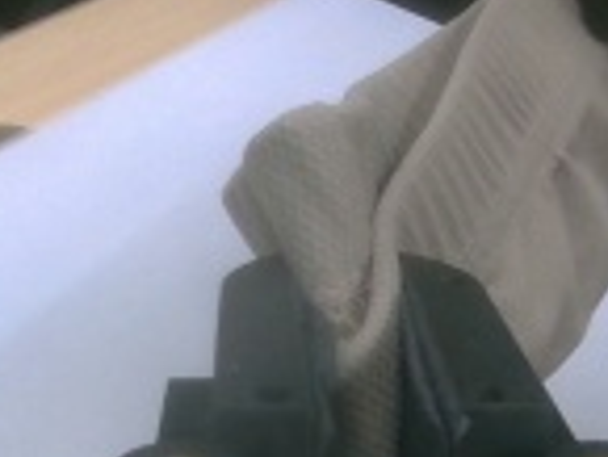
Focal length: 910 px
distance camera pixel <153, 421>
(Unit: cm) Answer in a sentence.
It's about 30.2 cm away.

how far away is pixel <81, 35> from the camera in this shot
(Unit: cm) Tell me briefly.
53.7 cm.

Need to know the nearer one: pixel <538, 123> or pixel <291, 18>. Answer in a sentence.
Pixel <538, 123> sits closer.

